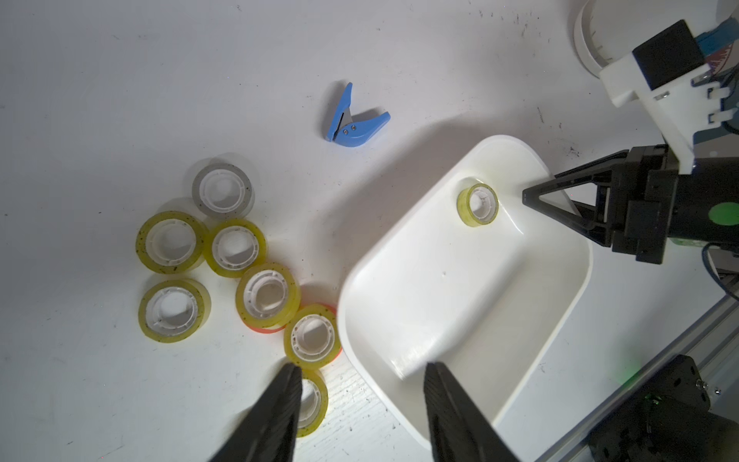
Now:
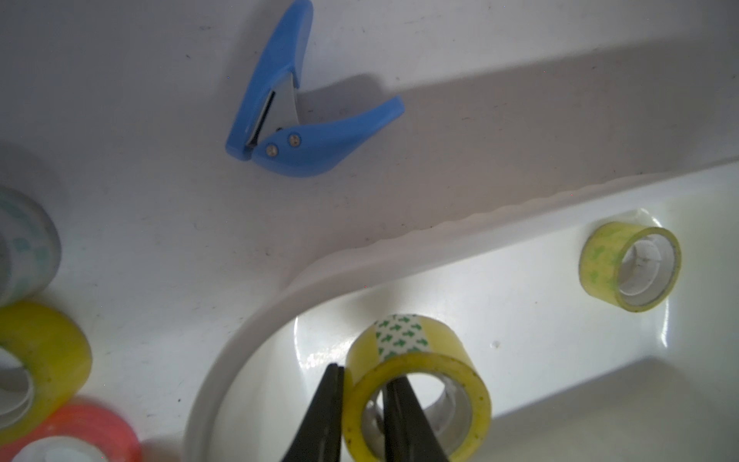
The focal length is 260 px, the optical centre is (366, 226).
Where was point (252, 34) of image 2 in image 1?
[326, 97]
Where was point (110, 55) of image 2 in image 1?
[273, 108]
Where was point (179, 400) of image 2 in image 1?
[302, 260]
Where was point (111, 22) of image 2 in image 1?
[274, 96]
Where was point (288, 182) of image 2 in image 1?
[345, 152]
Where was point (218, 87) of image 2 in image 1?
[315, 117]
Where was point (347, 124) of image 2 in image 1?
[371, 121]
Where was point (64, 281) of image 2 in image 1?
[251, 200]
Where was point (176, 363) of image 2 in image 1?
[300, 240]
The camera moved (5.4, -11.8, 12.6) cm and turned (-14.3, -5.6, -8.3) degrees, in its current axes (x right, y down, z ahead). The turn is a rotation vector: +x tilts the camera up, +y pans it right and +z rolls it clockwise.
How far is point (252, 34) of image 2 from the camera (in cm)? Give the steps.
Same point in image 1: (326, 97)
Lens distortion: small, but non-square pixels can throw off triangulation
Estimated depth: about 10.8 cm
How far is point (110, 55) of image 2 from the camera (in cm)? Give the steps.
Same point in image 1: (273, 108)
Lens distortion: small, but non-square pixels can throw off triangulation
Estimated depth: about 10.2 cm
